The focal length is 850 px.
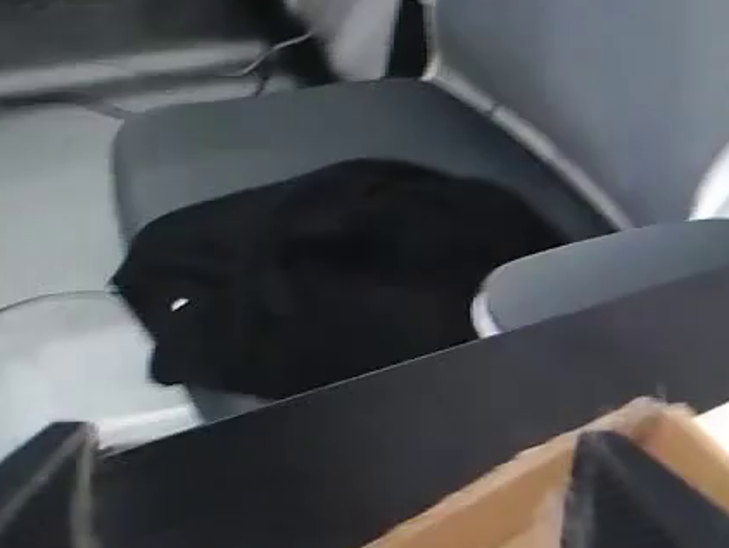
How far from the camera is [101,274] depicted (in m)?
1.244

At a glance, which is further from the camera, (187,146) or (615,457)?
(187,146)

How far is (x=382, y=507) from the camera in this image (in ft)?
1.006

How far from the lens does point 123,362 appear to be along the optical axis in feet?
3.707

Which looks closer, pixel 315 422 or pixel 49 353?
pixel 315 422

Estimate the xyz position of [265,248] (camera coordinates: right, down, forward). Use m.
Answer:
(-0.082, -0.021, 0.701)

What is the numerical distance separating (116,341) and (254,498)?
89.9 centimetres

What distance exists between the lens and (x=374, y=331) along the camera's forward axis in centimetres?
65.5

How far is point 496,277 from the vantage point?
443mm

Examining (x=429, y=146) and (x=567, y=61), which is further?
(x=429, y=146)

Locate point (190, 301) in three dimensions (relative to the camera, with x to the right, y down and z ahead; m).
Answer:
(-0.141, 0.022, 0.684)

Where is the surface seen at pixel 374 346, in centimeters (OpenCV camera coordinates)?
(0.7, 5.5, 64.6)

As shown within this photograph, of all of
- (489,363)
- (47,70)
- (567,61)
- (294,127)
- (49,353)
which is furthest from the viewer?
(47,70)

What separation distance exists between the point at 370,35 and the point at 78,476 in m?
1.325

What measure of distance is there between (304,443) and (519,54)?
23.65 inches

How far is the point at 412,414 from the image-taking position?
1.101 ft

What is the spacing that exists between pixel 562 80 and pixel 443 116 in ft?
0.578

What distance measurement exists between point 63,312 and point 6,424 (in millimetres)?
188

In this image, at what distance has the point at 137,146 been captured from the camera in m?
0.839

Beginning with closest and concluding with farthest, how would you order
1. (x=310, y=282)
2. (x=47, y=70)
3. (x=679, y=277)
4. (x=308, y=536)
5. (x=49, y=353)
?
(x=308, y=536) → (x=679, y=277) → (x=310, y=282) → (x=49, y=353) → (x=47, y=70)

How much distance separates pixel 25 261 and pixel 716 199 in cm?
95.6

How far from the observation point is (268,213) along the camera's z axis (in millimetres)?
737

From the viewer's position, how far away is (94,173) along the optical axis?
1397mm
